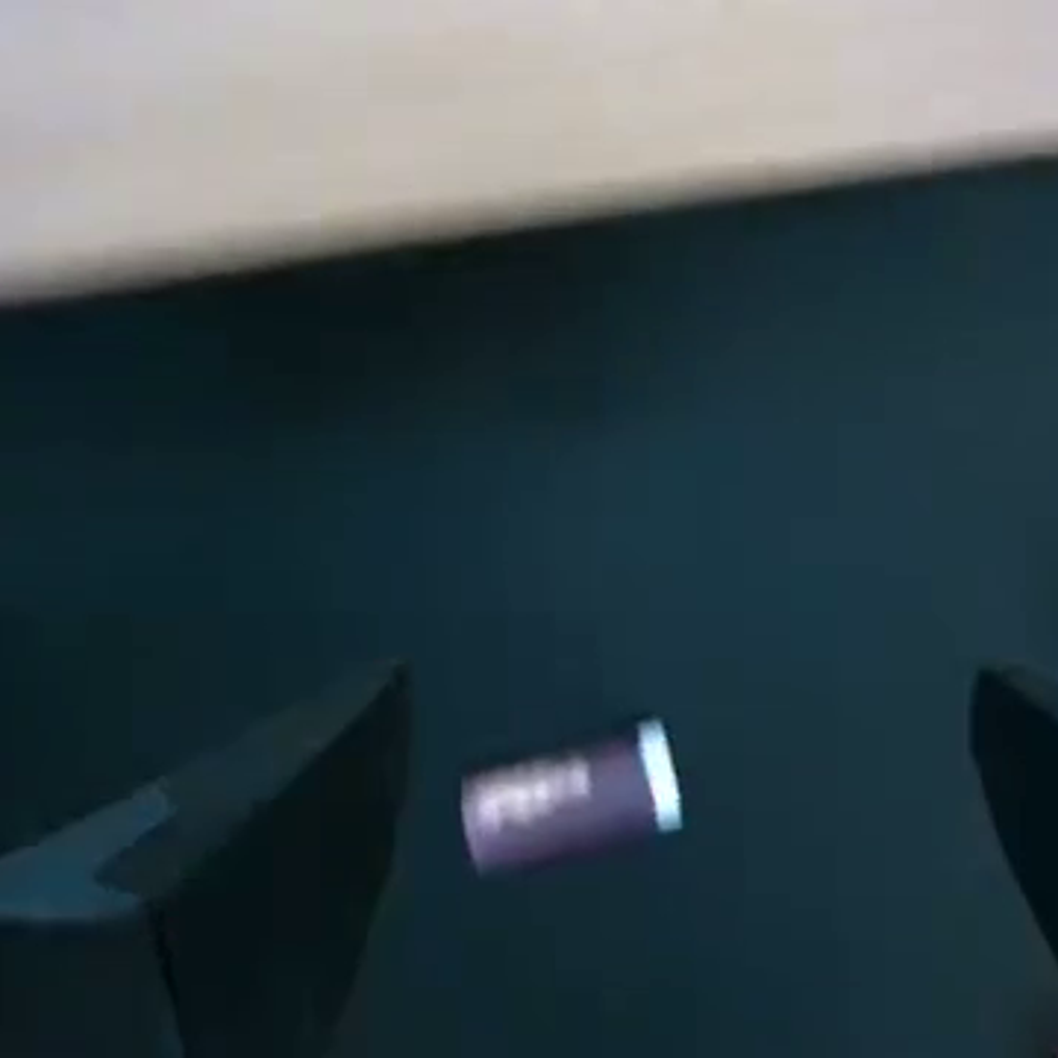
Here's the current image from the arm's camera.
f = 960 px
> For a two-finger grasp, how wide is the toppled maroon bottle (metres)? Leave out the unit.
0.033
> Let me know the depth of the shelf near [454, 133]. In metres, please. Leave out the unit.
0.212
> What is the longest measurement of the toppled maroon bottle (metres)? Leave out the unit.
0.065
